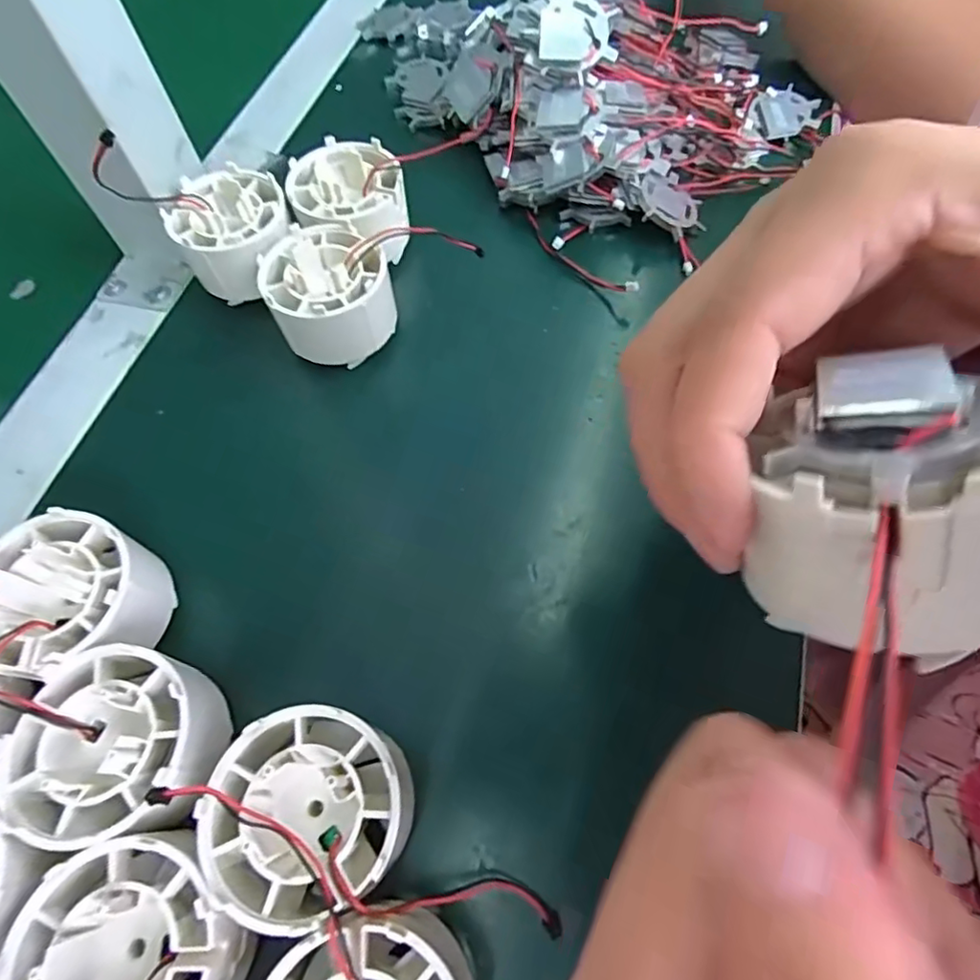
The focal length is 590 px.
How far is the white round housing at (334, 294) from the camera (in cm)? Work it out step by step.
Edges: (327, 224), (327, 366)
True span ≈ 6.1 cm
Apparent span = 366 - 224 = 142 px
Depth = focal length * true span / apparent span = 590 * 6.1 / 142 = 25.3 cm
